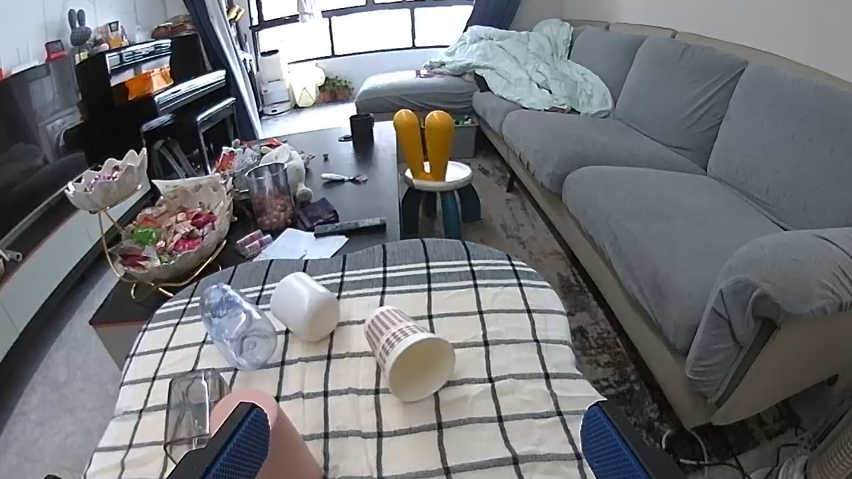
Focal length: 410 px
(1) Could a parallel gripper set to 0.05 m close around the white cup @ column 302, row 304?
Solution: no
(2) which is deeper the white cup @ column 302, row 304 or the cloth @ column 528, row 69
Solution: cloth
